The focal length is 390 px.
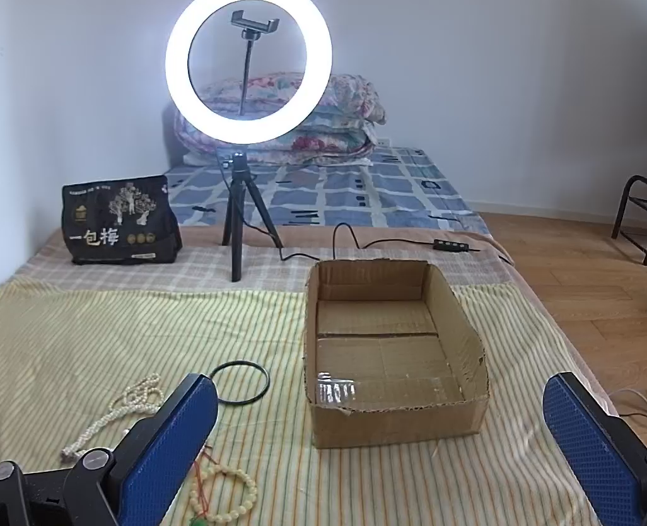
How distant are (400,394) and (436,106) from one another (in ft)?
5.30

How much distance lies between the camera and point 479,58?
1.53 meters

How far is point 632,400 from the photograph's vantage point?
701 mm

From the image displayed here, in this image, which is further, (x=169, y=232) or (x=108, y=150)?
(x=108, y=150)

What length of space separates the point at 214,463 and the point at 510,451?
28.2cm

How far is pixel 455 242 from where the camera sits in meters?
0.72

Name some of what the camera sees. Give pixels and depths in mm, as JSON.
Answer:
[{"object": "cardboard box", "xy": [395, 349], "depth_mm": 452}]

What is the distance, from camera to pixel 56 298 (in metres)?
0.53

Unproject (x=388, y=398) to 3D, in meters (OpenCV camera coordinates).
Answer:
(0.064, 0.140, 0.378)

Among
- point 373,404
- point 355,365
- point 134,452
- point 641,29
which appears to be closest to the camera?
point 134,452

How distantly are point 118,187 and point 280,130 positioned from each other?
0.31 meters

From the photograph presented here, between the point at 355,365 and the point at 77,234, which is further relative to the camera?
the point at 77,234

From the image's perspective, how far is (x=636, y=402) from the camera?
0.69 m

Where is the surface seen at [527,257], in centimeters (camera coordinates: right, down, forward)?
(82.3, -2.2, 142.1)

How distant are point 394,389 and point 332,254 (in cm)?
34.0

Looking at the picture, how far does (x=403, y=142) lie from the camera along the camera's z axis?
1759 mm

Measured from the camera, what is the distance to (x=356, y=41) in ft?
5.10

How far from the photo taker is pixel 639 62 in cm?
136.1
